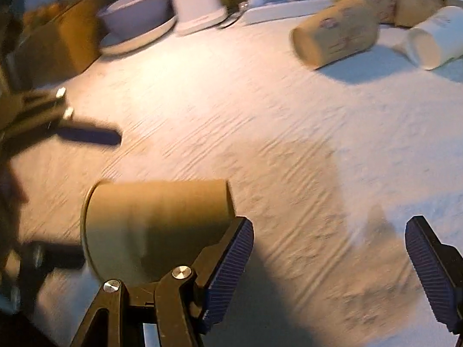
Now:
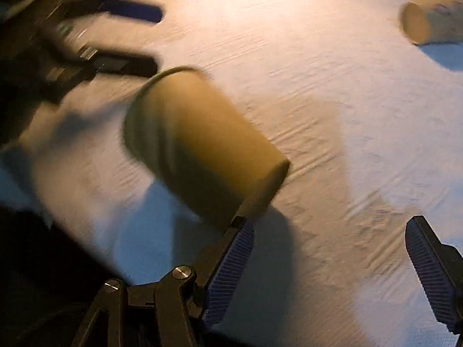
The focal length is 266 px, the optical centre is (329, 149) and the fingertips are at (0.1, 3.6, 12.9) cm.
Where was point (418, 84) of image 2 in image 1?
[316, 115]
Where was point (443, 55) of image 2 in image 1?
[348, 70]
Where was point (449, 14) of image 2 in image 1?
[336, 25]
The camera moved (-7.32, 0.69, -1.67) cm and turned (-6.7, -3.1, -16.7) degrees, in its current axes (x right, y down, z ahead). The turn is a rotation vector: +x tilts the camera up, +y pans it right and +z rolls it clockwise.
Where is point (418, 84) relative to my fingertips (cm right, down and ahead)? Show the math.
Same point in image 1: (316, 115)
Lens distortion: too large to triangulate
Estimated depth ≈ 24.6 cm
Right of the camera ≈ 8.8 cm
Down from the camera ≈ -6.4 cm
From the fingertips = (right, down, depth) − fingertips = (8.8, -6.4, 24.6) − (0.1, 3.6, 12.9) = (8.7, -10.0, 11.7) cm
Between the fingers? no
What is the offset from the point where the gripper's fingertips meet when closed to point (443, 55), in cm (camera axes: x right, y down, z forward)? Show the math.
Same point in image 1: (348, 70)
Lens distortion: too large to triangulate
Estimated depth ≈ 29.1 cm
Right of the camera ≈ 14.0 cm
Down from the camera ≈ -11.6 cm
From the fingertips = (right, down, depth) − fingertips = (14.0, -11.6, 29.1) − (0.1, 3.6, 12.9) = (13.9, -15.2, 16.2) cm
Between the fingers? no
